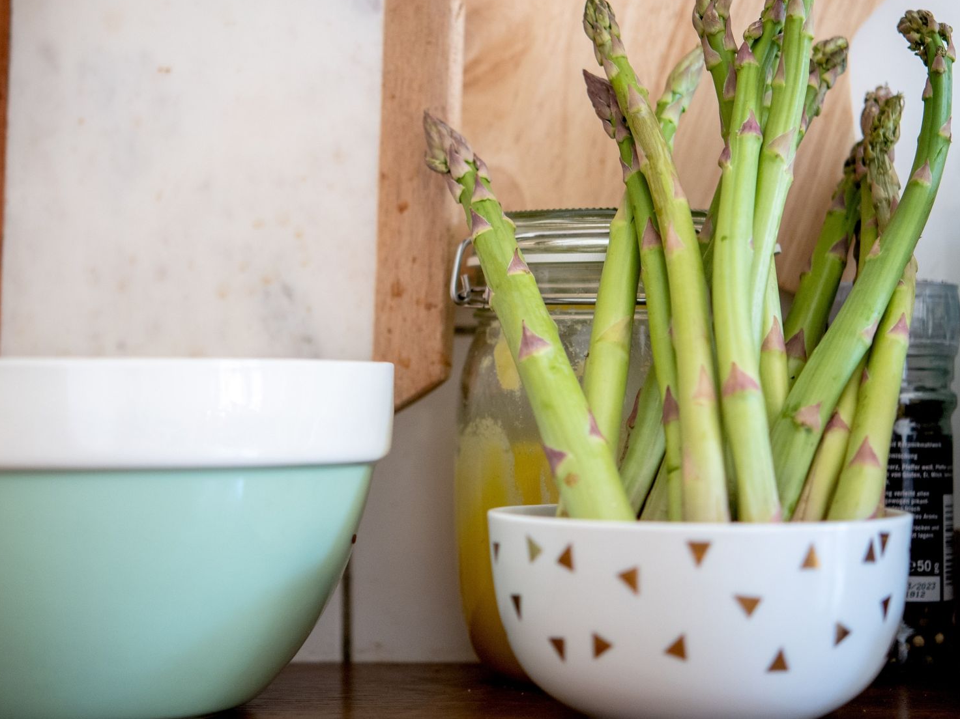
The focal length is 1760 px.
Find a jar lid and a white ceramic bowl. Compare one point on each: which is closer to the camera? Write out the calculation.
Jar lid: at (549, 256), depth: about 62.8 cm
White ceramic bowl: at (701, 618), depth: about 50.4 cm
Compare the depths: 50.4 < 62.8
Answer: white ceramic bowl
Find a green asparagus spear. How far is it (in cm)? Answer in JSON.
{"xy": [680, 277], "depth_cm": 55.1}
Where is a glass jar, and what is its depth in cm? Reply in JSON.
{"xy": [508, 408], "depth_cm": 63.0}
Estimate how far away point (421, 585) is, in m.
0.694
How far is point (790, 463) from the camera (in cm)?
54.2
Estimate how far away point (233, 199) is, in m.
0.681
